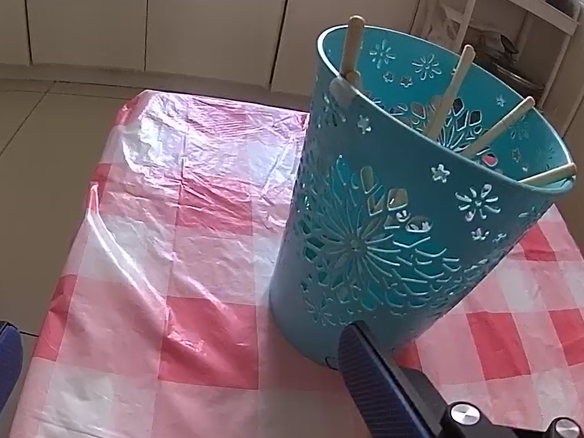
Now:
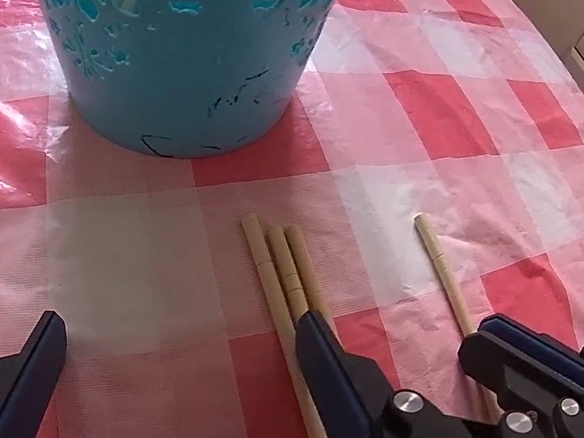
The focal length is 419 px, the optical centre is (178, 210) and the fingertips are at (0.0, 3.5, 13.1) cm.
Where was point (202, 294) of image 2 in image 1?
out of view
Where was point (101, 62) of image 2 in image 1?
[330, 319]
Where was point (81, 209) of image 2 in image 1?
[281, 398]
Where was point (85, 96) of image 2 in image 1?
[294, 322]
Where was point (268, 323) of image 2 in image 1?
out of view
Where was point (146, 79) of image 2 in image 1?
[352, 334]
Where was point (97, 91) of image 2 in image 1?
[312, 328]
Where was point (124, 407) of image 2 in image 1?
out of view
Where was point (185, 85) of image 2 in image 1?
[372, 340]
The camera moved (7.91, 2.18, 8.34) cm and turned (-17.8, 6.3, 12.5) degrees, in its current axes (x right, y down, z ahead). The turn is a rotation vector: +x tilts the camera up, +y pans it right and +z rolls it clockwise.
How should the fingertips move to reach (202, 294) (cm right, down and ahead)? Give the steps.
In image 1: out of view, so can't triangulate
Estimated depth ≈ 13.3 cm
Right of the camera = (x - centre x) * depth / focal length = (202 - 178) * 13.3 / 419 = 0.8 cm
Down from the camera = (y - centre y) * depth / focal length = (294 - 210) * 13.3 / 419 = 2.7 cm
Offset = (right, down, depth) - fingertips = (0.8, 2.7, 13.3) - (0.0, 3.5, 13.1) = (0.8, -0.8, 0.2) cm
Is that point where the fingertips would close? yes
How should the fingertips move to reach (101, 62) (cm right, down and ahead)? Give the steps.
In image 1: (330, 319)
Lens distortion: too large to triangulate
Estimated depth ≈ 12.1 cm
Right of the camera ≈ -2.3 cm
Down from the camera ≈ -4.5 cm
Offset = (right, down, depth) - fingertips = (-2.3, -4.5, 12.1) - (0.0, 3.5, 13.1) = (-2.3, -8.0, -1.0) cm
Is that point where the fingertips would close? no
